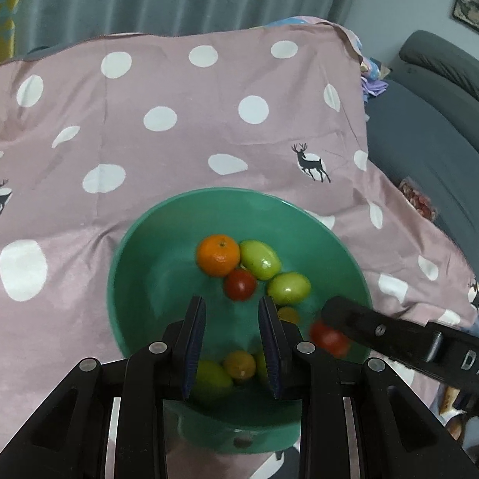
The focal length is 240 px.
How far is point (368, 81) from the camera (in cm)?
51.7
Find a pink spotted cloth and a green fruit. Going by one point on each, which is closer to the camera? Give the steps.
Pink spotted cloth: at (107, 127), depth ≈ 36.9 cm
Green fruit: at (259, 257), depth ≈ 23.9 cm
Comparison: 23.9 < 36.9
Answer: green fruit
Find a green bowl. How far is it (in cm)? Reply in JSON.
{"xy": [154, 276], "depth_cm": 21.0}
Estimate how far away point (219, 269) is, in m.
0.225
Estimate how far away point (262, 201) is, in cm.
23.2
